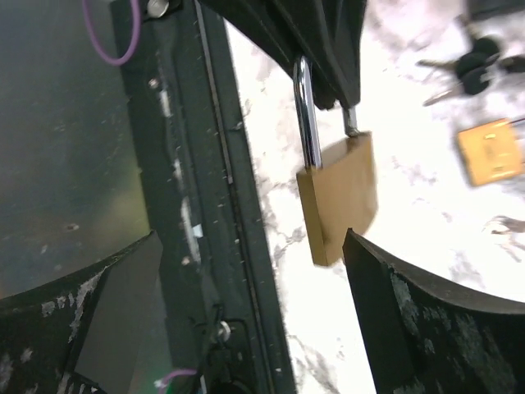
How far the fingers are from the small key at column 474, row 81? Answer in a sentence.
From the fingertips, the distance to the small key at column 474, row 81 comes to 11.8 inches.

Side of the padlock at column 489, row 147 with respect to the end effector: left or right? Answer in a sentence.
In the photo, the padlock at column 489, row 147 is found to the right of the gripper.

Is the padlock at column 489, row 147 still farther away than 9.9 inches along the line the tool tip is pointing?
no

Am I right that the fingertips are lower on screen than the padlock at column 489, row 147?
Yes.

